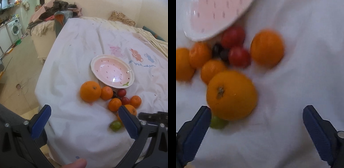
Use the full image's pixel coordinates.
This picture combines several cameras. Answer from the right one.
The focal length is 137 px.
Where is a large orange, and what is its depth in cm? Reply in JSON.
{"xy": [231, 95], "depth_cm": 14.2}
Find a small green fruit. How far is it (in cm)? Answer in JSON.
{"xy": [218, 122], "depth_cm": 16.7}
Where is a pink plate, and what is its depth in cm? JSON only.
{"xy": [227, 0], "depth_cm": 23.5}
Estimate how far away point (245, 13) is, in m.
0.199
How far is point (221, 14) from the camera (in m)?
0.234
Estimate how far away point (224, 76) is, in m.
0.154
